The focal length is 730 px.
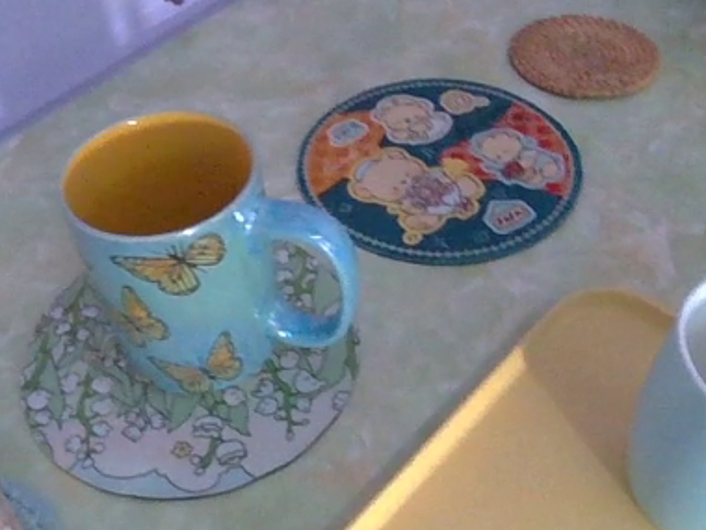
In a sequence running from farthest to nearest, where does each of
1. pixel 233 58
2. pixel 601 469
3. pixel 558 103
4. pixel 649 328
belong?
pixel 233 58 > pixel 558 103 > pixel 649 328 > pixel 601 469

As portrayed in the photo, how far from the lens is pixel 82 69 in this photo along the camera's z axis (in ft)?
1.93

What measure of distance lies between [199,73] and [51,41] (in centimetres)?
11.4

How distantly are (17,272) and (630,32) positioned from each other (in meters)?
0.48

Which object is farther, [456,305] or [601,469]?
[456,305]

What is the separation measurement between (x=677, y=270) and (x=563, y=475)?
0.508 ft

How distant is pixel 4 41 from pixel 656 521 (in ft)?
1.69

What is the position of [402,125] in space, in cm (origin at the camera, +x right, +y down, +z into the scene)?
(3.3, -9.5, 51.5)

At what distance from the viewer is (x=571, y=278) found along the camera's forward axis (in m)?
0.42

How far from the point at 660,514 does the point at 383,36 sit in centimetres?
42.3

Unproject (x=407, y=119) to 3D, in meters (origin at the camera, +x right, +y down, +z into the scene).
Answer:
(0.037, -0.100, 0.518)

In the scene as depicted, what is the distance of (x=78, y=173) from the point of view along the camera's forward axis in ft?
1.04

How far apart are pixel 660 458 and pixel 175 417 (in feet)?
0.72

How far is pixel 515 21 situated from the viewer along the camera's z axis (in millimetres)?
608

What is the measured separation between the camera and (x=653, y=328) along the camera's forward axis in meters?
0.39

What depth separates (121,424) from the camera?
354 mm

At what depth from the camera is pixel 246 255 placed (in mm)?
310

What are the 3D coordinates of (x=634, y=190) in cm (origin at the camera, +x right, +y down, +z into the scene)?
(17.4, -4.5, 46.8)

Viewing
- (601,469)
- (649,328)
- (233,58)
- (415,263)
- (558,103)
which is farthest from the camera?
(233,58)

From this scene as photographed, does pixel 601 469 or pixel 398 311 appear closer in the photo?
pixel 601 469

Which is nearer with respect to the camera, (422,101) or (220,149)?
(220,149)

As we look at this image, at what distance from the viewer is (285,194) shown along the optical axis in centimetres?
47.1

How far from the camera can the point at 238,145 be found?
0.32 m
